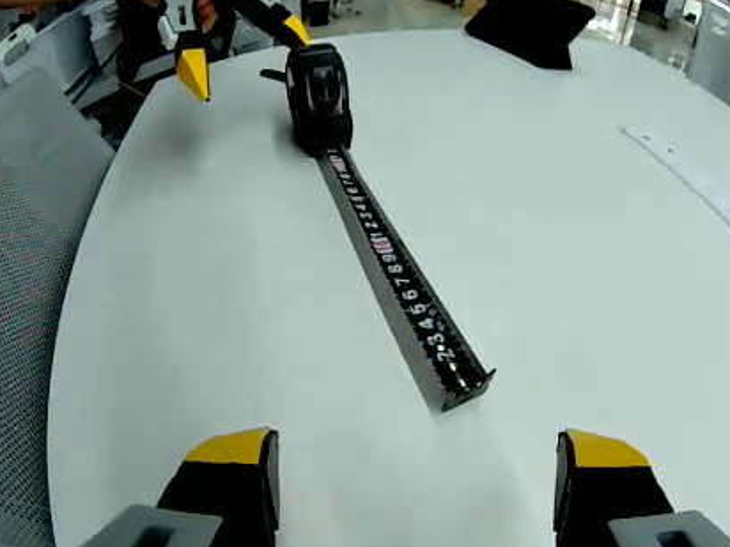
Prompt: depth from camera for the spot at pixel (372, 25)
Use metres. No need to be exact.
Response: Estimated at 3.03 m.

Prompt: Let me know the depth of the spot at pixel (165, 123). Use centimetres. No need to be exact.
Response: It's about 37 cm away.

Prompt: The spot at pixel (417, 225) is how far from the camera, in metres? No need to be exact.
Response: I'd estimate 0.24 m.

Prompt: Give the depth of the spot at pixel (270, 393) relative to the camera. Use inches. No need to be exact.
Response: I'd estimate 7 in.

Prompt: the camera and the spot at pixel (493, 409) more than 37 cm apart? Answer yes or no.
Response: No.

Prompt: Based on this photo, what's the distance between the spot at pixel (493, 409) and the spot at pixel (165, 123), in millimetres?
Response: Just about 437 mm.

